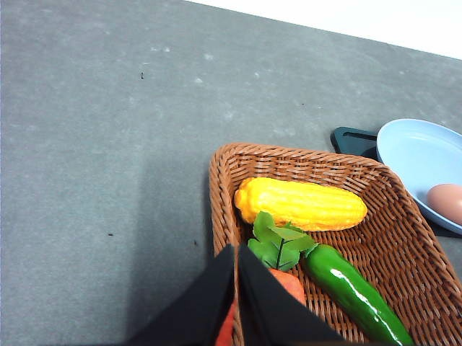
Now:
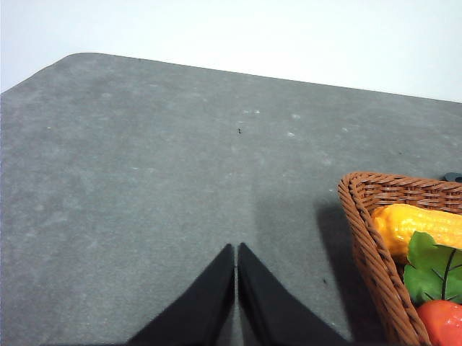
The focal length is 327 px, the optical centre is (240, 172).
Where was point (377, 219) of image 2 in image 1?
[241, 191]
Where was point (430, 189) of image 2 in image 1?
[299, 159]
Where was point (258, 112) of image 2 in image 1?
[167, 50]
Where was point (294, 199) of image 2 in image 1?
[185, 159]
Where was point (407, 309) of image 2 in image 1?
hidden
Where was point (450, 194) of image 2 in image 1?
[317, 163]
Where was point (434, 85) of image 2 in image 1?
[359, 22]
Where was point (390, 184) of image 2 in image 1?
[263, 155]
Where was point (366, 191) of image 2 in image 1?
[240, 161]
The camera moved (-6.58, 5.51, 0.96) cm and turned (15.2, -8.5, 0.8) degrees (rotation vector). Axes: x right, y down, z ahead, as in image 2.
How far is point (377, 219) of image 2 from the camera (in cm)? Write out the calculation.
Same point in image 1: (241, 191)
Lens distortion: small
Corrected for the turn = (241, 191) rotated by (-15.2, 8.5, -0.8) degrees = (292, 282)
Parallax in x = 292 - 377 = -85 px
Pixels from centre = 292 - 240 = 52 px
Depth = (focal length * move right - pixels from centre * move ahead) / parallax = (327 * (-6.58) - 52 * 0.96) / (-85) = (-2151.66 - 49.92) / (-85) = -2201.58 / (-85) = 25.9 cm
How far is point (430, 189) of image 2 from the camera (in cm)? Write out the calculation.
Same point in image 1: (299, 159)
Lens distortion: small
Corrected for the turn = (299, 159) rotated by (-15.2, 8.5, -0.8) degrees = (354, 247)
Parallax in x = 354 - 430 = -76 px
Pixels from centre = 354 - 240 = 114 px
Depth = (focal length * move right - pixels from centre * move ahead) / parallax = (327 * (-6.58) - 114 * 0.96) / (-76) = (-2151.66 - 109.44) / (-76) = -2261.1 / (-76) = 29.8 cm
